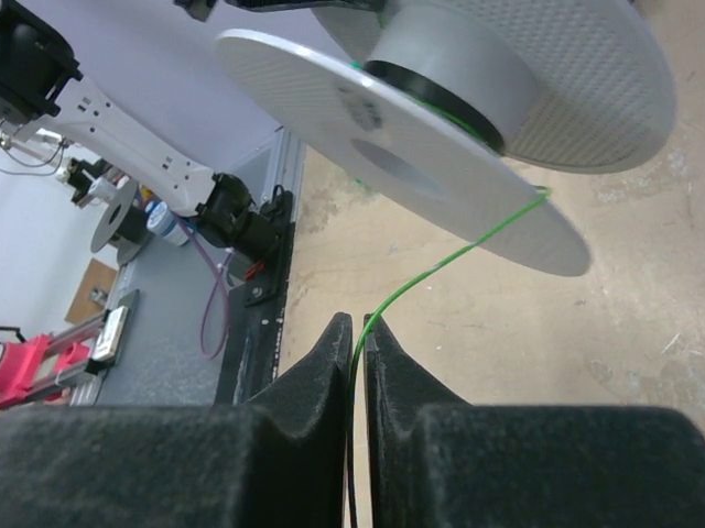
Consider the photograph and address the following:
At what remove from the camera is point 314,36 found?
769 mm

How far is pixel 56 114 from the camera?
501mm

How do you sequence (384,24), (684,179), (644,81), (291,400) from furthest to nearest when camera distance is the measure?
(684,179) > (384,24) > (644,81) > (291,400)

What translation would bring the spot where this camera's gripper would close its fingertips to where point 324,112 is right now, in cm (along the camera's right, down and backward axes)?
(-1.3, -7.9, -4.5)

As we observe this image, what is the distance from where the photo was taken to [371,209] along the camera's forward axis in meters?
0.639

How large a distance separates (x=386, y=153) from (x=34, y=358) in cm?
117.8

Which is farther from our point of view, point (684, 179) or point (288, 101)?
point (684, 179)

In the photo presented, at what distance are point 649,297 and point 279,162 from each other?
2.140 ft

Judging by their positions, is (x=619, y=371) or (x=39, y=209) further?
(x=39, y=209)

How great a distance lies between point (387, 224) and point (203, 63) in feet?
1.533

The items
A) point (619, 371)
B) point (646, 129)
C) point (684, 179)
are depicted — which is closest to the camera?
point (646, 129)

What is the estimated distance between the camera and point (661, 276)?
36.6 centimetres

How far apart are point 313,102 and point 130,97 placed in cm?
82.3

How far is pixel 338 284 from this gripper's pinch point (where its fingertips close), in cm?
46.1

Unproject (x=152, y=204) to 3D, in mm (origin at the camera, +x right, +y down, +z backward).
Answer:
(-406, -122, -980)

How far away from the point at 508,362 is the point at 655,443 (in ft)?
1.335

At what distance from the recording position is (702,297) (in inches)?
13.40

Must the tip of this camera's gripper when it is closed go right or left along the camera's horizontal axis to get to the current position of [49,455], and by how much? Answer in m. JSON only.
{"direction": "left", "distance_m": 0.022}

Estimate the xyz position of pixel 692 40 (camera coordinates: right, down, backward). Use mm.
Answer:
(324, -214, -447)

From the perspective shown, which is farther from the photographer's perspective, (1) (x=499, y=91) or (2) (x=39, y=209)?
(2) (x=39, y=209)

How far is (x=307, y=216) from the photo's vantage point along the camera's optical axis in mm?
731

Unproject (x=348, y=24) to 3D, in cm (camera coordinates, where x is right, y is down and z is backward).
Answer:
(-0.2, -12.5, -25.1)

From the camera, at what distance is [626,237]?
39.9 cm

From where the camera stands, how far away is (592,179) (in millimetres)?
446

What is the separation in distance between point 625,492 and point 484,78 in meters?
0.200

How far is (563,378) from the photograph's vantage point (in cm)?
37.8

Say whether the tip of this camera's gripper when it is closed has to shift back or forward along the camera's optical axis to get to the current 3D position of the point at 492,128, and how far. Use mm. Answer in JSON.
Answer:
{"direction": "forward", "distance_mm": 63}
